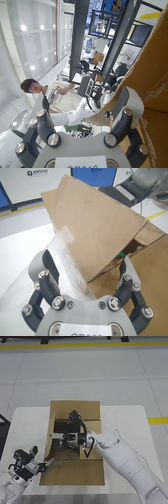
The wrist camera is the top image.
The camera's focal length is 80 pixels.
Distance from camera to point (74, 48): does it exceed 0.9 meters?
No

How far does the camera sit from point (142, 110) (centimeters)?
7.3 centimeters

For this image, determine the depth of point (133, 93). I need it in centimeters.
8.2 centimeters

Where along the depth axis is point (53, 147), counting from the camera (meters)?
0.052 meters

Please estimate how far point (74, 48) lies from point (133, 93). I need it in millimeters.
557 millimeters

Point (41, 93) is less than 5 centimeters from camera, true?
No

